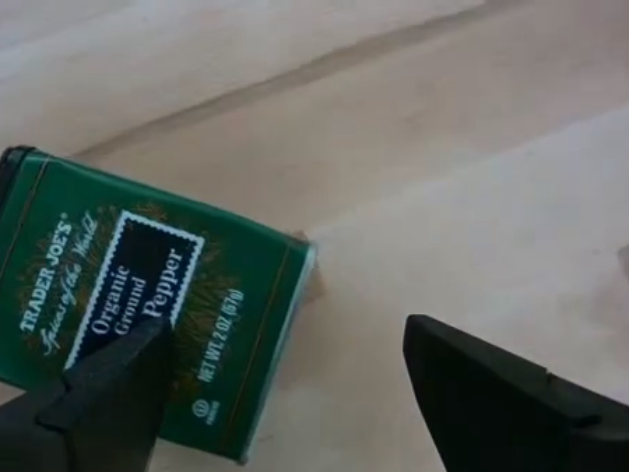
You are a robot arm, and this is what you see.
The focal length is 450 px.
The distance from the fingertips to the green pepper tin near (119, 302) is 4 centimeters.
